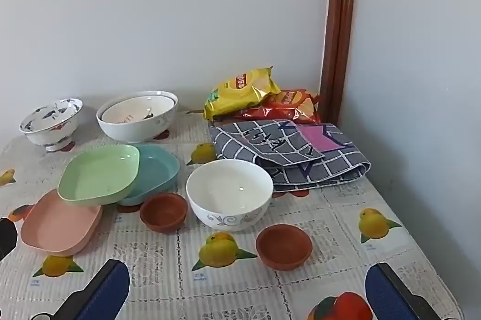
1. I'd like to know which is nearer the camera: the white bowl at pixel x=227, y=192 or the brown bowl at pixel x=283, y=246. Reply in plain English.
The nearer one is the brown bowl.
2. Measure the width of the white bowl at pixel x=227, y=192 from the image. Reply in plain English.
It's about 11.6 cm across.
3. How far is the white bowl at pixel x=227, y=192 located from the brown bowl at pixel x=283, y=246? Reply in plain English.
Around 12.4 cm, point to point.
